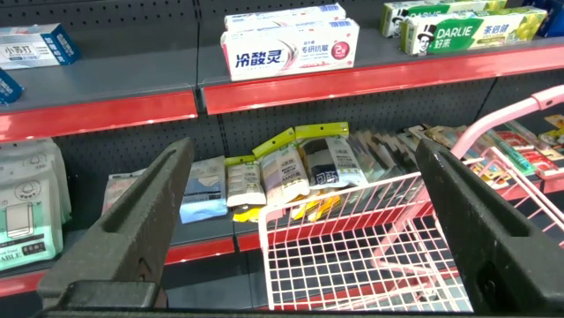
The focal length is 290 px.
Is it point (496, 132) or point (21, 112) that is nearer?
point (21, 112)

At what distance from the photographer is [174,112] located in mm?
421

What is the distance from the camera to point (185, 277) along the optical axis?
1017 mm

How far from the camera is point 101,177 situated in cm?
85.7

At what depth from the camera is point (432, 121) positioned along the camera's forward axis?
3.270 ft

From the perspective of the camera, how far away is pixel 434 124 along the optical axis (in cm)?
101.0

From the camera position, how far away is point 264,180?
80.9cm

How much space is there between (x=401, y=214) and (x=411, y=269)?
32.2 centimetres

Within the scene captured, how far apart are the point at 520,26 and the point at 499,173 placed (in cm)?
50.7

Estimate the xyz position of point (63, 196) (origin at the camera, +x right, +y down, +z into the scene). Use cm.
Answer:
(-56.9, 10.0, 75.4)

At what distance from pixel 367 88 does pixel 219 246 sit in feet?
1.645

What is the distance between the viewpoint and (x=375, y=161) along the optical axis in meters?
0.844

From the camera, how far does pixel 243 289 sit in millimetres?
999

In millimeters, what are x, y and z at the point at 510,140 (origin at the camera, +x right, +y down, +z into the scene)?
(820, -61, 1053)

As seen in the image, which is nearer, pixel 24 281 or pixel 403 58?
pixel 403 58

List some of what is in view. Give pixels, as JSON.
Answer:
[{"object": "cart", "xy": [352, 191]}]

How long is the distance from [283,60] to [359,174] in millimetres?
414
